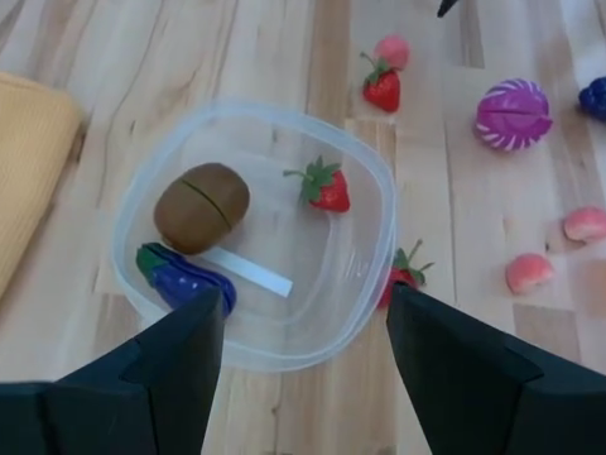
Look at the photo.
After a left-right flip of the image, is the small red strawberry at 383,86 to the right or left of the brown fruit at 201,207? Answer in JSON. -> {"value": "left"}
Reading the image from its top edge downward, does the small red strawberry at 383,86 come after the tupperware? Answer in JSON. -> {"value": "no"}
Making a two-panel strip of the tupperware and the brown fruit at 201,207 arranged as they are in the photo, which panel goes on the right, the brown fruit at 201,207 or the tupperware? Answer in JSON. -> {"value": "the tupperware"}
